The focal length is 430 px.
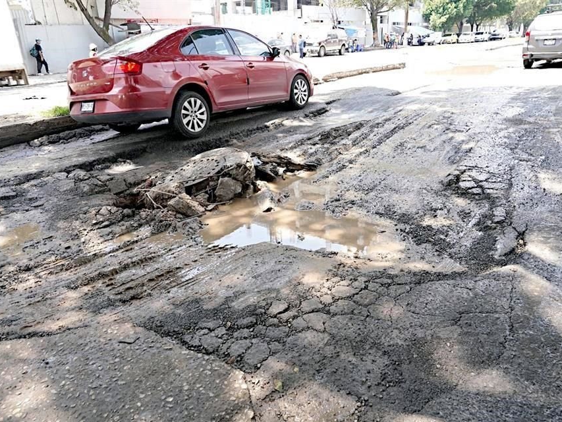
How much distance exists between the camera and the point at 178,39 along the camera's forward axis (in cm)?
677

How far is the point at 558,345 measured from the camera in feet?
7.96

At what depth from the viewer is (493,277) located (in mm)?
3125

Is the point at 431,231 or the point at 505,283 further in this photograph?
the point at 431,231

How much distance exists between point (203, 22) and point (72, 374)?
105 feet

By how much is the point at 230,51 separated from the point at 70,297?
18.5 ft

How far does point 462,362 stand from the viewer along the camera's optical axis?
235 cm

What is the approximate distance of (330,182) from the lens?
210 inches

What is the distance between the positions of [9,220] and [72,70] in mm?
2949

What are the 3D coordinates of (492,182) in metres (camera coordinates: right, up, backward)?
(2.36, 0.31, -4.74)

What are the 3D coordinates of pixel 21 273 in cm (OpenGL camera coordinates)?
(-214, -52, -357)

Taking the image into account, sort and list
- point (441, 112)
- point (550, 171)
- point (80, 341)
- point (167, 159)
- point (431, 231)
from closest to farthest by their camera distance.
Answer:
point (80, 341)
point (431, 231)
point (550, 171)
point (167, 159)
point (441, 112)

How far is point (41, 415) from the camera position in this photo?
83.4 inches

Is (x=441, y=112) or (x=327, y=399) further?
(x=441, y=112)

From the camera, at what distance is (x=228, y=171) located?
5030 millimetres

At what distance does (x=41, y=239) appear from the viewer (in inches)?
163

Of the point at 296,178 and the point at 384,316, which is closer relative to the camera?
the point at 384,316

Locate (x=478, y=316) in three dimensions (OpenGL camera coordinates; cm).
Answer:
(125, -67, -269)

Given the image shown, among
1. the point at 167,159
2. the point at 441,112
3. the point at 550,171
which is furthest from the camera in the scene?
the point at 441,112

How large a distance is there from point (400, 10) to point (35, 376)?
68.5 metres

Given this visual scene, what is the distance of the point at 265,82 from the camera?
321 inches

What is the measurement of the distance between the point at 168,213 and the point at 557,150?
4903 millimetres

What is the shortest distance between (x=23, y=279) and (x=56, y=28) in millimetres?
23846
